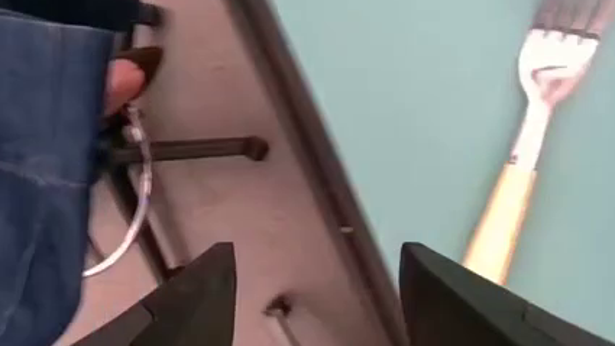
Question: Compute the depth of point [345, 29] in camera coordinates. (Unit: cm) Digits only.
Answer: 21.5

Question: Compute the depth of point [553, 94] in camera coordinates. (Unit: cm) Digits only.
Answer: 20.2

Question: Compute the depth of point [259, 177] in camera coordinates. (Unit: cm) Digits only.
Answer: 100.0

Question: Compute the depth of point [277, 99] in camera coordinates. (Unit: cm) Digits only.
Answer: 22.7

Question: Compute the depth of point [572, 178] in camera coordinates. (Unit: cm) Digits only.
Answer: 20.7

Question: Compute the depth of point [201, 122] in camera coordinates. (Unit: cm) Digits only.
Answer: 96.7

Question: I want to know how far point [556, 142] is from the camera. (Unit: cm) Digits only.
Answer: 20.5

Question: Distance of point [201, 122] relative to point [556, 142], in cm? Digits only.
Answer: 83.2

